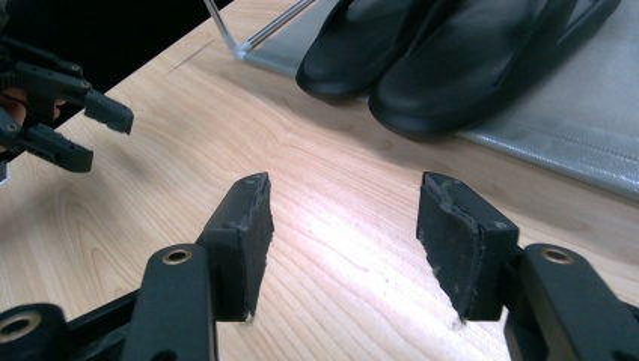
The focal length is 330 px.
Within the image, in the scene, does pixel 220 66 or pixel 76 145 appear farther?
pixel 220 66

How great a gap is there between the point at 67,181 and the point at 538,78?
0.466 m

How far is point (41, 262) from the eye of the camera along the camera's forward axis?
0.972 feet

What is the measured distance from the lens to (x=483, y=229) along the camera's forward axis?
7.1 cm

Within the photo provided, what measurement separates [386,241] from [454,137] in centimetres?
10.0

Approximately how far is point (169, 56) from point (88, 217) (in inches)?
10.89

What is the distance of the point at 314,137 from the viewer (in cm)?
29.3

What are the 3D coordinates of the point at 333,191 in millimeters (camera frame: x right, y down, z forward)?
(11, 9, 251)

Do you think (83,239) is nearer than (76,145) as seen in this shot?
No

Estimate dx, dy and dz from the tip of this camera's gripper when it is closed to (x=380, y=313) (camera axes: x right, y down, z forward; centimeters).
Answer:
(2.7, 7.1, 7.7)

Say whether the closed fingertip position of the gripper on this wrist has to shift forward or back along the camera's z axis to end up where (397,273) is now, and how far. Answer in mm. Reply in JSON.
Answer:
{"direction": "forward", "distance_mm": 88}

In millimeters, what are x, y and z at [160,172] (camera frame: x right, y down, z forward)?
(-157, -8, 325)

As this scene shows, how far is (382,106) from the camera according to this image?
23.7cm

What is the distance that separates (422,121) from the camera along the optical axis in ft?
0.733

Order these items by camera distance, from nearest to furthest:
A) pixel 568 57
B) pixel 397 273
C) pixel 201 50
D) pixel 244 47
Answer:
pixel 397 273 → pixel 568 57 → pixel 244 47 → pixel 201 50

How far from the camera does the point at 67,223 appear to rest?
0.319m

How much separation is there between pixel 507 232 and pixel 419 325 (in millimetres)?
131

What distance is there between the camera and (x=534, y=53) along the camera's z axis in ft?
0.741

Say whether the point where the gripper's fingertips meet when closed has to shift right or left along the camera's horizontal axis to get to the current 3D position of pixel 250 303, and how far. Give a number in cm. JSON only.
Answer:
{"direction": "left", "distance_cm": 2.5}

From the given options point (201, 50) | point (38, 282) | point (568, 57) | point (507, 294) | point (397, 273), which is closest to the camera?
point (507, 294)

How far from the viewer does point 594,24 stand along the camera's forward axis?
256 mm

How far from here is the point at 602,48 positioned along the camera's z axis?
0.843ft

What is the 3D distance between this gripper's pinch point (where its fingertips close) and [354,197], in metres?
0.131

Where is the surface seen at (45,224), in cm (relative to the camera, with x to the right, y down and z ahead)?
(-27.5, 4.5, 32.7)

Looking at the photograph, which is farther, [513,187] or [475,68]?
[475,68]

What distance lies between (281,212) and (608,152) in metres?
0.221

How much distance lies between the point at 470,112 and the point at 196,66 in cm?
36.0
